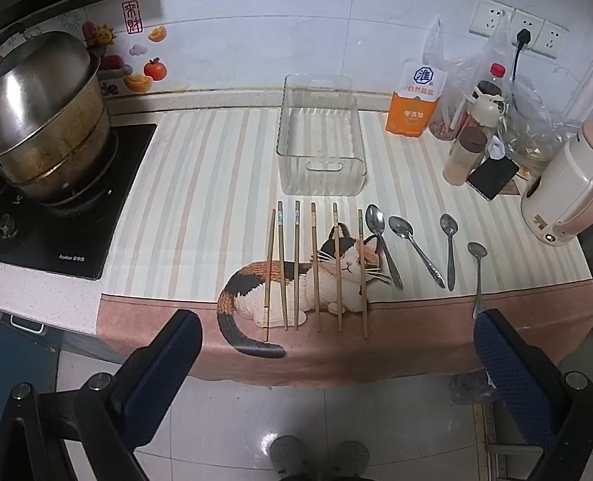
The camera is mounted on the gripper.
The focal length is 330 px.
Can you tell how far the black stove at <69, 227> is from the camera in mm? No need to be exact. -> 559
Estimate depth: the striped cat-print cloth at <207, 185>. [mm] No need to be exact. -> 619
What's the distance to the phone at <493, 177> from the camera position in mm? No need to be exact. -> 625
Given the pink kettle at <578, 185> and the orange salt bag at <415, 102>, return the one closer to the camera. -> pink kettle
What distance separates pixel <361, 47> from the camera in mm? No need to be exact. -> 597
